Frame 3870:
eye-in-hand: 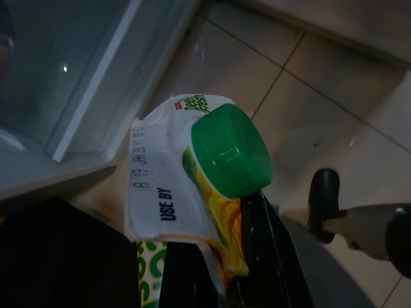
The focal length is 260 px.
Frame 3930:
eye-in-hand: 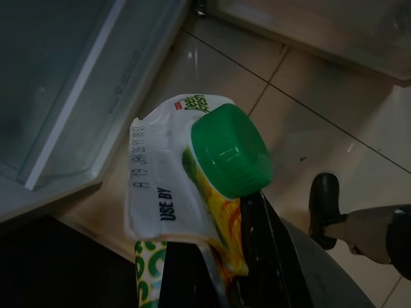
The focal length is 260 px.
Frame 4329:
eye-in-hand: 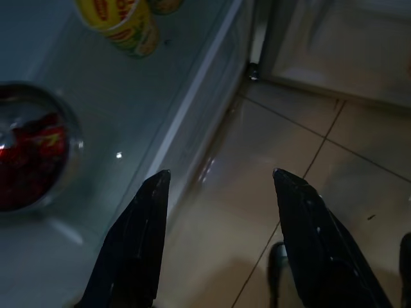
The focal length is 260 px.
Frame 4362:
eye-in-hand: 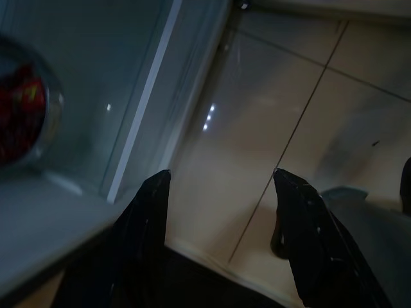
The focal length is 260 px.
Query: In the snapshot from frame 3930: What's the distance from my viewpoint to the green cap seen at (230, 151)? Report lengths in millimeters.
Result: 69 mm
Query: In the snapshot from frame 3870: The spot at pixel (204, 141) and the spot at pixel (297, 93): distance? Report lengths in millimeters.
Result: 681 mm
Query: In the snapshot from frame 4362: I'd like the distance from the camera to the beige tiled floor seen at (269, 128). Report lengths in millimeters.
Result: 671 mm
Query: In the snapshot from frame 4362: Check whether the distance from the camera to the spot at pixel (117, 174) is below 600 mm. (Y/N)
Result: Y
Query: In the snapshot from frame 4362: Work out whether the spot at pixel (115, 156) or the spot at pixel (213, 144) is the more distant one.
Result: the spot at pixel (213, 144)
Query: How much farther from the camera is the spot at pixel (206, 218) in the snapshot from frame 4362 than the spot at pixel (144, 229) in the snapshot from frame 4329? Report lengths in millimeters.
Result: 646 mm
